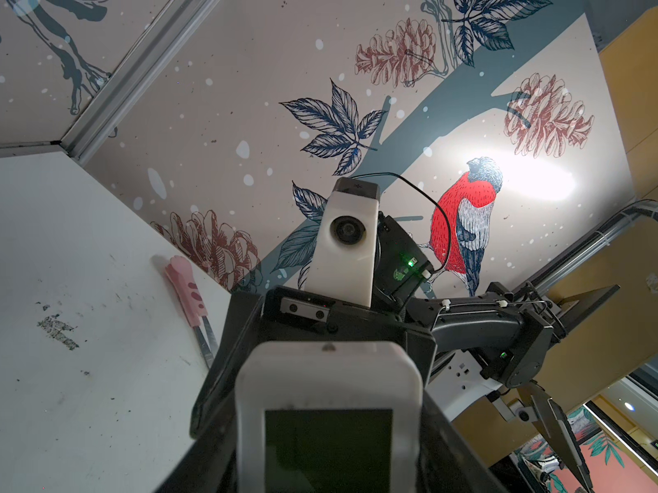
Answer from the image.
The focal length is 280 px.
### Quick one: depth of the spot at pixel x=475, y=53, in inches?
about 22.5 in

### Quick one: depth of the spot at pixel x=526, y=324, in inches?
about 14.9 in

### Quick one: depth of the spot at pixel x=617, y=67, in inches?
about 23.9 in

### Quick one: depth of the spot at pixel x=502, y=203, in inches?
about 27.7 in

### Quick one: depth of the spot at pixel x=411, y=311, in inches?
about 12.9 in

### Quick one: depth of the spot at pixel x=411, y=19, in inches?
about 21.4 in

